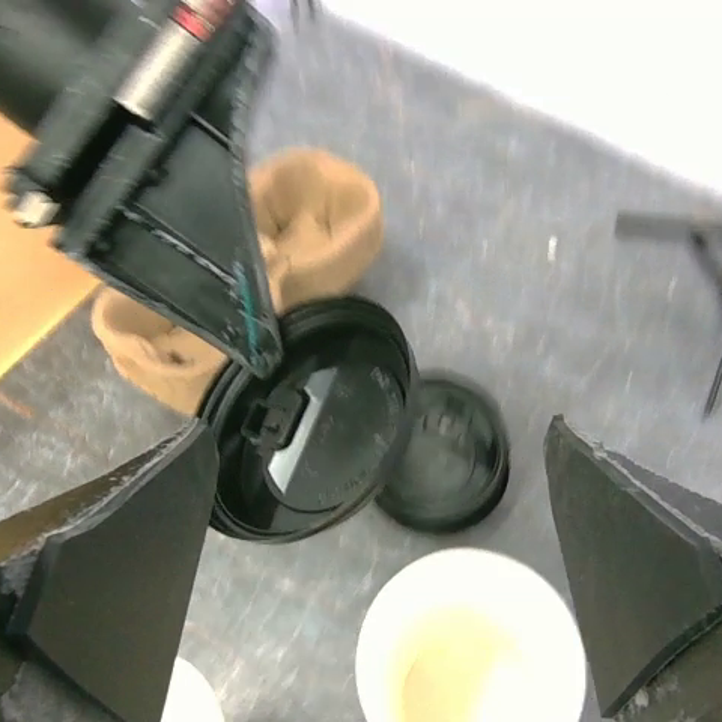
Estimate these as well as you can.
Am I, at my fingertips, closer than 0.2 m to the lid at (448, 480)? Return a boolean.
false
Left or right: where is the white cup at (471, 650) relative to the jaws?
right
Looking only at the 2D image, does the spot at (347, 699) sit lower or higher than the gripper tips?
lower
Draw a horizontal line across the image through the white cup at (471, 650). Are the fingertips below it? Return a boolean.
false
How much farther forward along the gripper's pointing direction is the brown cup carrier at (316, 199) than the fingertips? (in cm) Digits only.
33.1
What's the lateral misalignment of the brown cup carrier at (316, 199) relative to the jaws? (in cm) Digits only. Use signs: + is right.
-5.2
